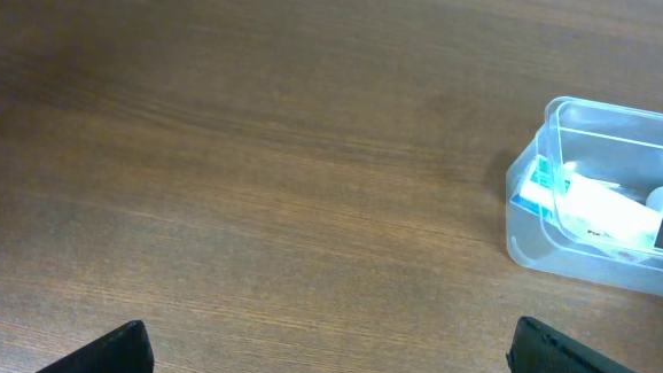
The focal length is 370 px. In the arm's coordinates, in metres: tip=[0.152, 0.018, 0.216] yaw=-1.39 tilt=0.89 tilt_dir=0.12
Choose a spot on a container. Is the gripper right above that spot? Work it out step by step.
Container: pixel (623, 147)
Where the gripper would land: (311, 366)
Offset right in the picture ~ 0.285 m
Offset up in the picture ~ 0.189 m
Picture right, in the arm's axes = (cos(yaw), sin(yaw)) = (cos(-1.39), sin(-1.39)) = (0.180, -0.984)
Picture up, in the arm's axes = (-sin(yaw), cos(yaw)) = (0.984, 0.180)
Move = offset right * picture right + offset up * picture up = 0.285 * (0.180, -0.984) + 0.189 * (0.984, 0.180) = (0.237, -0.246) m
Target = tip + move = (0.152, 0.018) + (0.237, -0.246) = (0.389, -0.228) m
Distance to move = sqrt(0.237**2 + (-0.246)**2) = 0.342 m
Lined up (within 0.02 m)? 0.342 >= 0.02, so no
